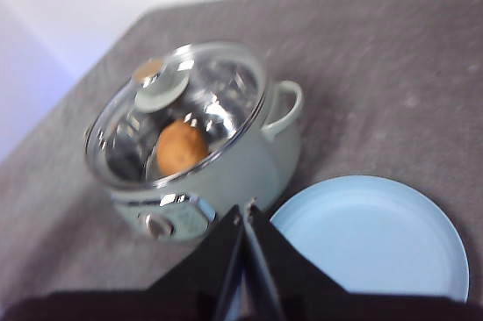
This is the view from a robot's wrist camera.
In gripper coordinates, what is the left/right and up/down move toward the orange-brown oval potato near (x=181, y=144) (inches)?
2.9 inches left, 4.1 inches down
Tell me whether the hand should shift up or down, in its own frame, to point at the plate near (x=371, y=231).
down
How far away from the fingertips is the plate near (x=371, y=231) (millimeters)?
316 millimeters
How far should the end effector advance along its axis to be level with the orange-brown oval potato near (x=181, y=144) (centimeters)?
32.5 centimeters
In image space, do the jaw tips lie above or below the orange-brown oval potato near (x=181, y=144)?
below
